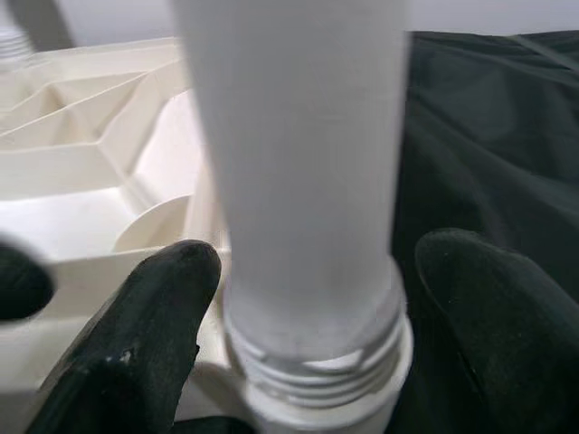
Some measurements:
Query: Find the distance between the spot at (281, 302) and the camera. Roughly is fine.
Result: 8 cm.
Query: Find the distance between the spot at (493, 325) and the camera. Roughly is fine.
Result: 7 cm.
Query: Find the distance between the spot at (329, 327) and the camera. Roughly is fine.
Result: 8 cm.
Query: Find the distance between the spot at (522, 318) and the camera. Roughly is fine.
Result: 6 cm.
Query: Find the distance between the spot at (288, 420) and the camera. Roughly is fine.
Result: 9 cm.
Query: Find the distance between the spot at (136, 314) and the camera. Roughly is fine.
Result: 6 cm.
